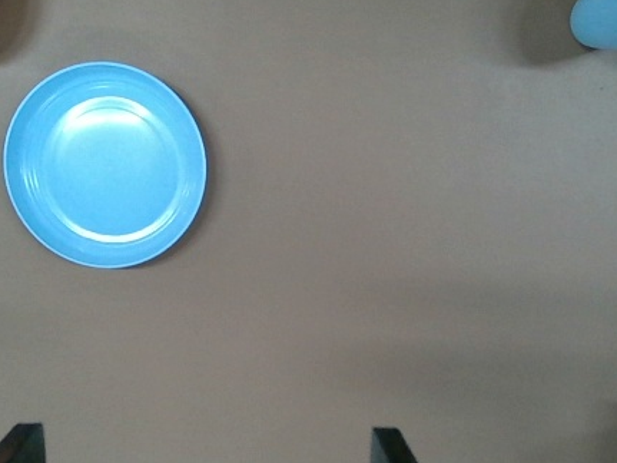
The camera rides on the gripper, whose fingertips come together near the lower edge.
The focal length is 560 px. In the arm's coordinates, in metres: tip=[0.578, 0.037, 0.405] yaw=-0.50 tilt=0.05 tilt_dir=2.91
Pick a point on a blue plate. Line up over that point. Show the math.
Blue plate: at (105, 149)
Where the gripper would land: (252, 247)
Error right in the picture ≈ -0.145 m
Error up in the picture ≈ 0.099 m
Picture right, in the arm's axes = (cos(yaw), sin(yaw)) = (cos(-0.50), sin(-0.50)) = (0.878, -0.479)
Picture up, in the arm's axes = (-sin(yaw), cos(yaw)) = (0.479, 0.878)
Move = error right · picture right + error up · picture up = -0.145 · (0.878, -0.479) + 0.099 · (0.479, 0.878) = (-0.080, 0.156) m
Target = tip + move = (0.578, 0.037) + (-0.080, 0.156) = (0.498, 0.193) m
Distance to move = √((-0.080)² + 0.156²) = 0.175 m
Lined up before moving (within 0.02 m)? 0.175 ≥ 0.02, so no
